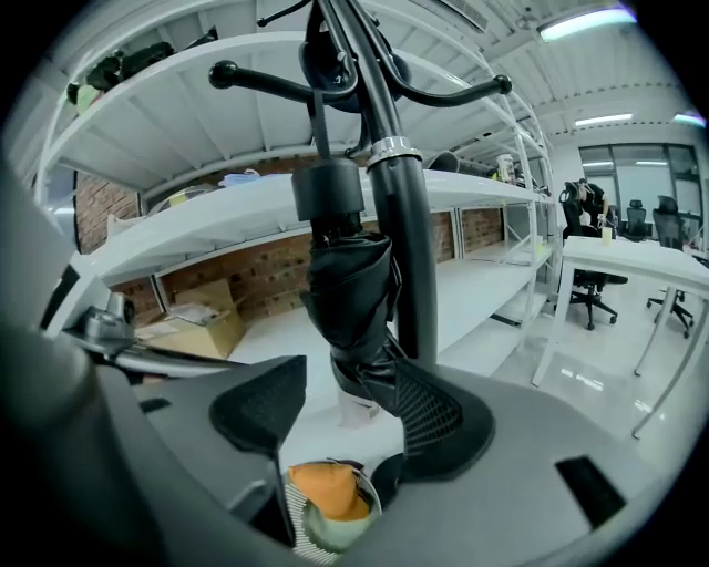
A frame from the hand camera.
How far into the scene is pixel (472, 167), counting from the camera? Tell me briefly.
Its depth is about 124.3cm.
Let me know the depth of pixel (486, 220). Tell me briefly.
144.4cm from the camera.
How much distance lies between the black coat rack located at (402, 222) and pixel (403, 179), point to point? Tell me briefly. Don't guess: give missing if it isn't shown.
Just about 3.5cm.
